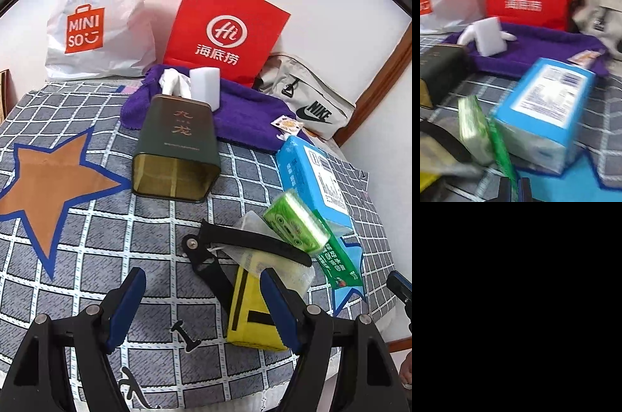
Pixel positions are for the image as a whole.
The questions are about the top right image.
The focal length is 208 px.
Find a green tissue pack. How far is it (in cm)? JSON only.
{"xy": [476, 127], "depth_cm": 21.5}
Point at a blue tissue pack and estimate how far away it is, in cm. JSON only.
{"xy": [544, 107], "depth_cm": 23.7}
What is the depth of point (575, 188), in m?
0.226
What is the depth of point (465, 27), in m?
0.530
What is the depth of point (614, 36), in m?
0.419
